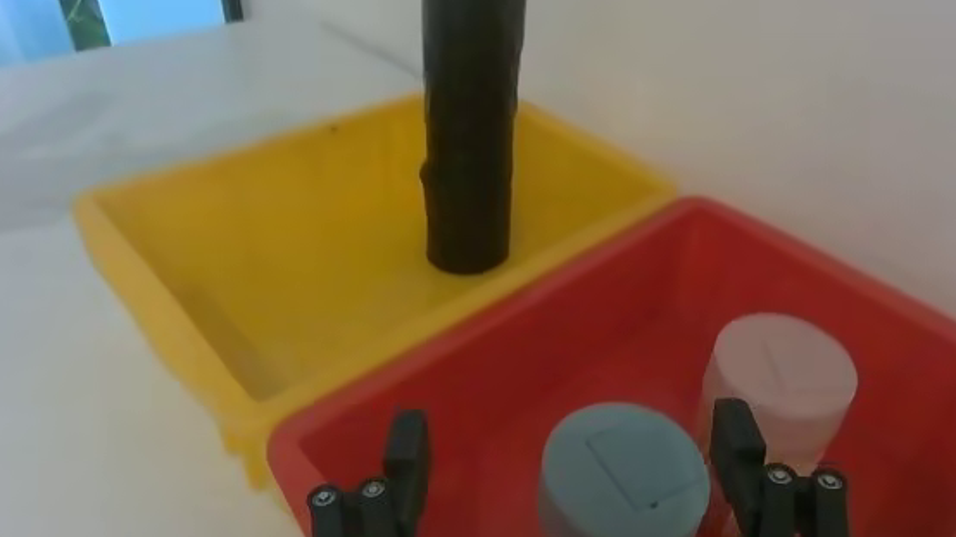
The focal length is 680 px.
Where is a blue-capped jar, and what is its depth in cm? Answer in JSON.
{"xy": [623, 484], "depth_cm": 19.5}
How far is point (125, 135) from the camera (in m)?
0.49
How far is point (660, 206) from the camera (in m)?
0.34
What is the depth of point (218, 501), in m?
0.27
